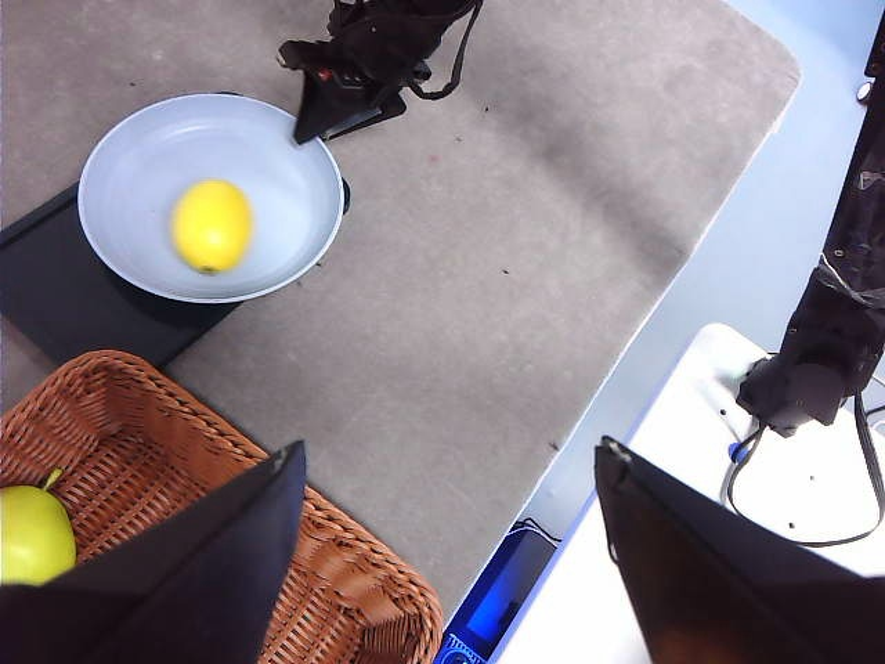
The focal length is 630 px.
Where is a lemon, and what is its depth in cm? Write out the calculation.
Position in the image: (212, 226)
Endpoints: (212, 180), (212, 273)
Size in pixels = 273 - 180 = 93 px
Physical size ≈ 7.5 cm
Distance from the camera = focal length · physical size / size in pixels = 630 · 7.5 / 93 = 50.8 cm
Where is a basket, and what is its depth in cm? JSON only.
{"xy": [165, 457], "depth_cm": 44.3}
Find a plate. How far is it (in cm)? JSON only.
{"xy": [278, 166], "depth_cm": 56.6}
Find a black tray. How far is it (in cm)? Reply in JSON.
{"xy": [56, 284], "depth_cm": 48.4}
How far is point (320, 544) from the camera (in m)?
0.41
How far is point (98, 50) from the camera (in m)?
0.58
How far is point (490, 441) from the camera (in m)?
0.51
